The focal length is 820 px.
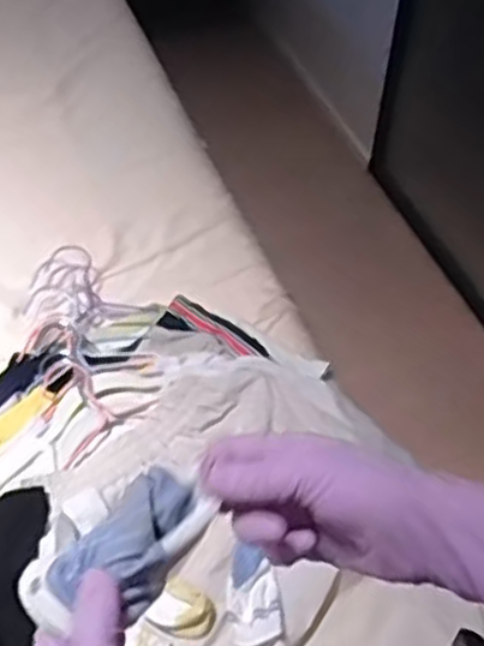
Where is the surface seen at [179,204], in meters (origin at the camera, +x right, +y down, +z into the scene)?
(-0.093, -0.177, 1.219)

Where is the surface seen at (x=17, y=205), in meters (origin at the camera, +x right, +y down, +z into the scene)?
(-0.325, -0.171, 1.193)

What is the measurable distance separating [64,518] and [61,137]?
0.672 m

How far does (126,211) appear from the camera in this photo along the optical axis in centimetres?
120.5

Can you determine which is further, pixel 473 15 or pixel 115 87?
pixel 473 15

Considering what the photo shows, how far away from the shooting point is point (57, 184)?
3.976ft

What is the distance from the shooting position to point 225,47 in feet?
7.432

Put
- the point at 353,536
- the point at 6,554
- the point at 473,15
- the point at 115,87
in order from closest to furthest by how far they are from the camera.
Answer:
the point at 353,536 < the point at 6,554 < the point at 115,87 < the point at 473,15

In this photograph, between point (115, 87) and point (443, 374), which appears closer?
point (115, 87)

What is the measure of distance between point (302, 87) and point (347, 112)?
20.6 cm

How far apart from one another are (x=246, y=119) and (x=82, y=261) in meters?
1.279

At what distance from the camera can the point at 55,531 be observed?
31.70 inches

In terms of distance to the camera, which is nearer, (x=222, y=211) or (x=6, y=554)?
(x=6, y=554)

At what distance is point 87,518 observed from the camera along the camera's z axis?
0.807m

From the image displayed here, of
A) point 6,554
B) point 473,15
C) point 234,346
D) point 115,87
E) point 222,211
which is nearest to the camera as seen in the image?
point 6,554

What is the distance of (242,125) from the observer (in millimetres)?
2278

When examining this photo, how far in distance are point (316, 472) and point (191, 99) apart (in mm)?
2049

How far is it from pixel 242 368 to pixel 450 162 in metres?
1.042

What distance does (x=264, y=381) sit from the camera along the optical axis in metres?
0.920

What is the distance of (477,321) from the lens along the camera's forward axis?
1767 mm

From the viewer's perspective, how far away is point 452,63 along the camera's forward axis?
1644 millimetres

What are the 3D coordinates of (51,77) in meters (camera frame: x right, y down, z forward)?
(-0.324, -0.418, 1.385)

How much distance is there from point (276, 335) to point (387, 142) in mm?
978
